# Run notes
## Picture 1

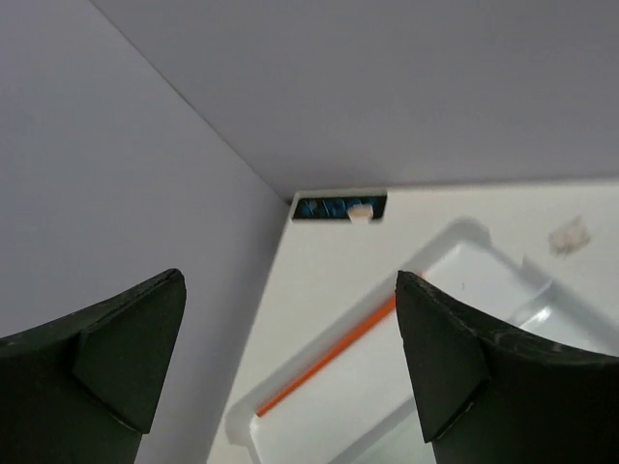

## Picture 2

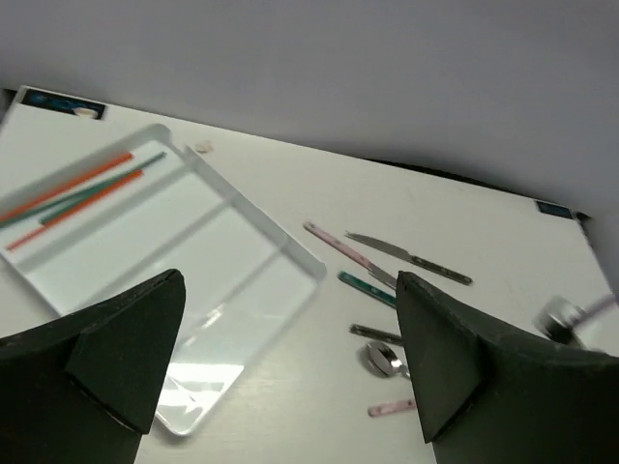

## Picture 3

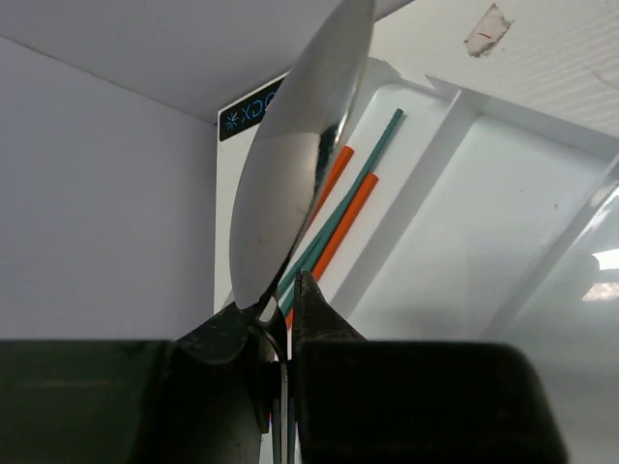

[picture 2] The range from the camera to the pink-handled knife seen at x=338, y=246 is 0.59m.
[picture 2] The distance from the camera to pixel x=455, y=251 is 0.67m.
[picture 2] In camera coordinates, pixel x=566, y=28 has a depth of 0.51m.
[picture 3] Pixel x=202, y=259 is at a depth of 0.40m.
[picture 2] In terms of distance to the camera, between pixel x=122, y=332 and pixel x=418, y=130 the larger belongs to pixel x=418, y=130.
